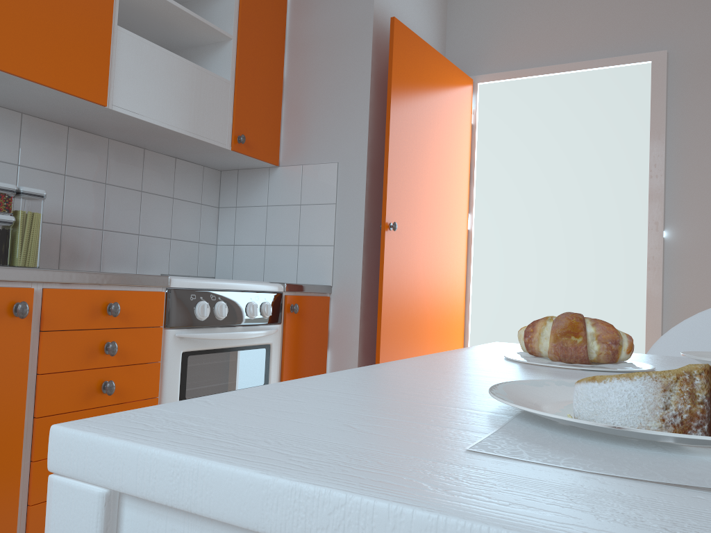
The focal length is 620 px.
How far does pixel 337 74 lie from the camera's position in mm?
2773

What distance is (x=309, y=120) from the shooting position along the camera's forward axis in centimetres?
283

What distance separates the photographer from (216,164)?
115 inches

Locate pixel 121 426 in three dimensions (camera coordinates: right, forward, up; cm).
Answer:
(-11, 31, -8)

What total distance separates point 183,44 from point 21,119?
0.82 m

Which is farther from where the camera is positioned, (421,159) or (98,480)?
(421,159)

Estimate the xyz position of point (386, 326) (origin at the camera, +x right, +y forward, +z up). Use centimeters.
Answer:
(21, 260, -28)

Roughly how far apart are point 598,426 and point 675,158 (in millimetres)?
3024

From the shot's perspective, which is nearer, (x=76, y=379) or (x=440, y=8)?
(x=76, y=379)

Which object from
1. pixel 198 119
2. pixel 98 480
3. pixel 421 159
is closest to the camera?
pixel 98 480

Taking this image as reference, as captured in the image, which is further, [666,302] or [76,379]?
[666,302]

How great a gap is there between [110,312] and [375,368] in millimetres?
1253

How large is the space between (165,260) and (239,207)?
0.46 meters

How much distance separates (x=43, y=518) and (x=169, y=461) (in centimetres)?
150

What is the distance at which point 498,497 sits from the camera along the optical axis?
226 millimetres

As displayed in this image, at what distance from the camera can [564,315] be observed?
715 millimetres

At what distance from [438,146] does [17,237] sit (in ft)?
6.25

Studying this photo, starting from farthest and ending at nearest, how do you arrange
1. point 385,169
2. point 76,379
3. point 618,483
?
point 385,169, point 76,379, point 618,483

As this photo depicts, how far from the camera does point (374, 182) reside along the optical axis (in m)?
2.74

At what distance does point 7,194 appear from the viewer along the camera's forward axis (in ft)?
6.20

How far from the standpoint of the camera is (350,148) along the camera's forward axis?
2.72m

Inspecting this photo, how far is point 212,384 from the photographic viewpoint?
80.3 inches

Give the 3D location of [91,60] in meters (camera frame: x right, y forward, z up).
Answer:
(-0.79, 1.97, 0.64)
